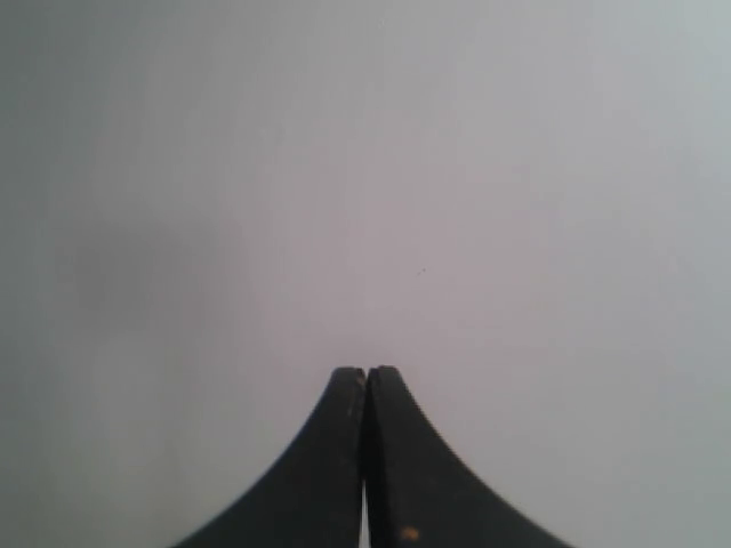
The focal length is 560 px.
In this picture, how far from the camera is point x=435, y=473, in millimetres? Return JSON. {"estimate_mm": 77}
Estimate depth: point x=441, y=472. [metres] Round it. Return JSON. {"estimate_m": 0.08}
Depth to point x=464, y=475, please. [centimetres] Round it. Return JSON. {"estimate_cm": 8}
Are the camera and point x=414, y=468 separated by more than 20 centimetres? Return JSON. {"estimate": false}
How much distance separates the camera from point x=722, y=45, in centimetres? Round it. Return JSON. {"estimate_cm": 41}
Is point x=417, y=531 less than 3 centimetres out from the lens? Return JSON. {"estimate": false}
